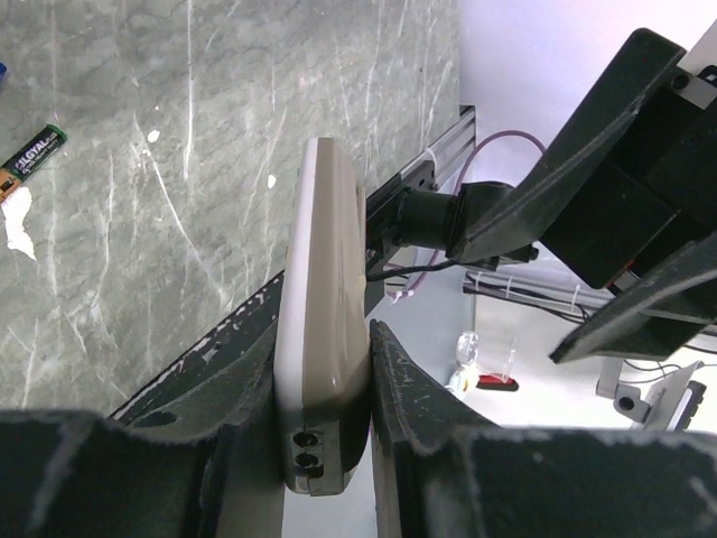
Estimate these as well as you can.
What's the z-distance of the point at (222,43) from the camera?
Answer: Looks like 29.6 cm.
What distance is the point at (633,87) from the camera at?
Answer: 19.6 cm.
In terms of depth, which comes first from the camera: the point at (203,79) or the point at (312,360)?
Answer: The point at (312,360) is nearer the lens.
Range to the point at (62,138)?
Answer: Looks like 21.5 cm.
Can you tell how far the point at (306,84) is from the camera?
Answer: I'd estimate 37.6 cm.
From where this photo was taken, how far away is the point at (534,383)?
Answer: 104.0 cm or so.
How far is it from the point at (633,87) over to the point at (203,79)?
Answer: Roughly 22.8 cm in a straight line.
